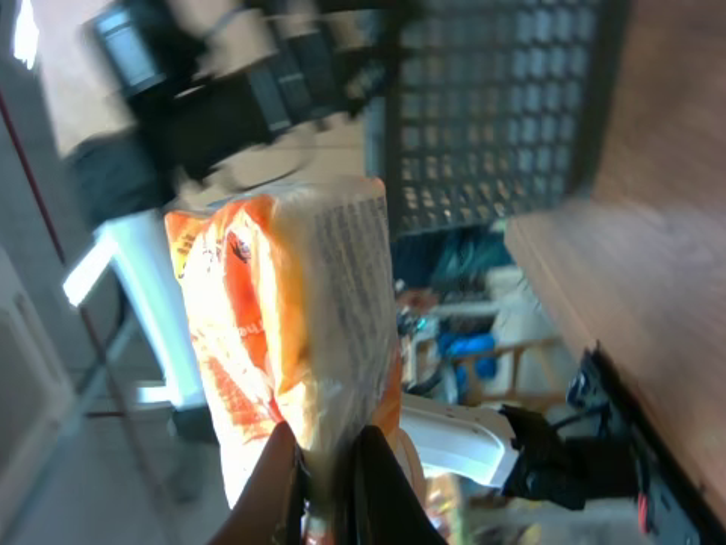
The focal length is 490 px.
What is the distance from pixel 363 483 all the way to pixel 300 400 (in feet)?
0.059

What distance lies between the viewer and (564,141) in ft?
1.919

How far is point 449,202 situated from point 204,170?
1.046 ft

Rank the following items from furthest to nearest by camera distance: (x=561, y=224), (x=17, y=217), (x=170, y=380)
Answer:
(x=17, y=217)
(x=561, y=224)
(x=170, y=380)

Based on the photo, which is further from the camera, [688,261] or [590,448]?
[590,448]

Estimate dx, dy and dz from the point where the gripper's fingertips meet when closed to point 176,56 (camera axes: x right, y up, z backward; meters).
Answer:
(-0.127, 0.186, -0.243)

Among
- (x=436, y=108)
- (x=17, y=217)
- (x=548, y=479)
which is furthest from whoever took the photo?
(x=17, y=217)

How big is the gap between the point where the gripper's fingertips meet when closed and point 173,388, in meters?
0.388

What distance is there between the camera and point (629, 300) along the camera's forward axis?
0.537m

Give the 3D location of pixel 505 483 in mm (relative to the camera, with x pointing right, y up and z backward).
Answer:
(143, -211, -496)

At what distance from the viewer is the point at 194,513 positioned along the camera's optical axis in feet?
12.688

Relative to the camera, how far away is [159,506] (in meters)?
3.722

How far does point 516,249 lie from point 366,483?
0.866 meters

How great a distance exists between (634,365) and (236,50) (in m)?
0.494

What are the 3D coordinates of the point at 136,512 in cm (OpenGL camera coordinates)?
(-170.5, -180.9, -361.5)

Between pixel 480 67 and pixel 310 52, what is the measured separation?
25.0 cm

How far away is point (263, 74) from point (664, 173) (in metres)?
0.380

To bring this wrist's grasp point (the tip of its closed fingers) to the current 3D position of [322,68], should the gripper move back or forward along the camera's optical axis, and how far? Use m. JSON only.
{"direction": "forward", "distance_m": 0.249}

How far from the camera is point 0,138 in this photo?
287.0 cm

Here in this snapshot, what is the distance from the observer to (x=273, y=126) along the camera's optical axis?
0.367 meters

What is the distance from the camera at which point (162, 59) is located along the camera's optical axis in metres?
0.335

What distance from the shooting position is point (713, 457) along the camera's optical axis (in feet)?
1.390

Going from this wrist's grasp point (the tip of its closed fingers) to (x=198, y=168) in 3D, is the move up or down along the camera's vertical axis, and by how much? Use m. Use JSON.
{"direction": "up", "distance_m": 0.116}

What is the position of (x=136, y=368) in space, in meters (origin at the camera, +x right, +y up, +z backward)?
(-1.641, -0.697, -3.489)

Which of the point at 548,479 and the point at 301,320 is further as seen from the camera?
the point at 548,479

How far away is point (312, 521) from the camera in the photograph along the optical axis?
8.0cm

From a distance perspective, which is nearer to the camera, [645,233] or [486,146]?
[645,233]
